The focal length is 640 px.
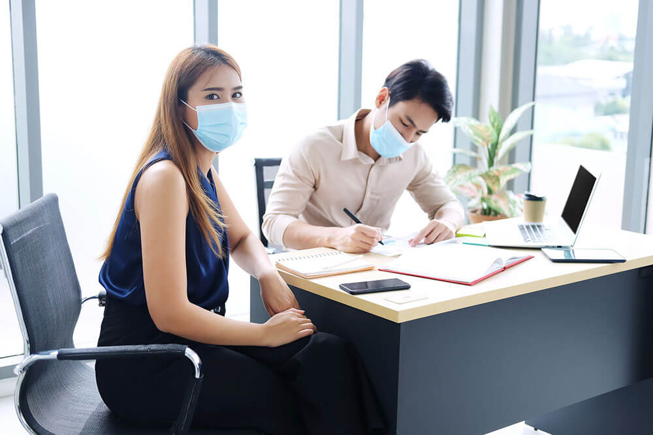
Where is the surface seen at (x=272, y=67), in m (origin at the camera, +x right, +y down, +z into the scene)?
(-0.30, -0.85, 3.59)

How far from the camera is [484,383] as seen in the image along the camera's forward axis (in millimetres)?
1562

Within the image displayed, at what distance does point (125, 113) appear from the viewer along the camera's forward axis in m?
3.00

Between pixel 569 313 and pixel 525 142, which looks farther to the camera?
pixel 525 142

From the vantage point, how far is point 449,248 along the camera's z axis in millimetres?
1832

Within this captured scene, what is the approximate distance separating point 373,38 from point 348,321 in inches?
110

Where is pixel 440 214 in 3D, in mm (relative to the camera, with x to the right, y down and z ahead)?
(419, -12, 2346)

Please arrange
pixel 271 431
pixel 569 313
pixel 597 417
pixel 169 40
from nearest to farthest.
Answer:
1. pixel 271 431
2. pixel 569 313
3. pixel 597 417
4. pixel 169 40

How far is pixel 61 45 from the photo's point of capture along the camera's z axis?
276cm

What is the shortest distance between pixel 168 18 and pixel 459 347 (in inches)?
90.4

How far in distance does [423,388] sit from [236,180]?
2.29 meters

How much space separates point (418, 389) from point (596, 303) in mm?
684

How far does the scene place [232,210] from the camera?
5.95 feet

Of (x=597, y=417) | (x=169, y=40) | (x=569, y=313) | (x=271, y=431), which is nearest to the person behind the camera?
(x=271, y=431)

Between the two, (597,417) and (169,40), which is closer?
(597,417)

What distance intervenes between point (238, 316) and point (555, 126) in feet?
7.59

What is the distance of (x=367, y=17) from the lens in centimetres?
388

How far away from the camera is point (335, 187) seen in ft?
7.38

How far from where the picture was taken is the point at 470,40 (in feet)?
13.9

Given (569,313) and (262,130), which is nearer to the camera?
(569,313)

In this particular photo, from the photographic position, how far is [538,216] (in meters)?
2.16

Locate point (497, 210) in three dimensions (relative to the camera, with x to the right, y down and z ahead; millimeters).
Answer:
(1018, -43, 3789)

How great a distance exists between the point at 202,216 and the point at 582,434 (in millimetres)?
1640
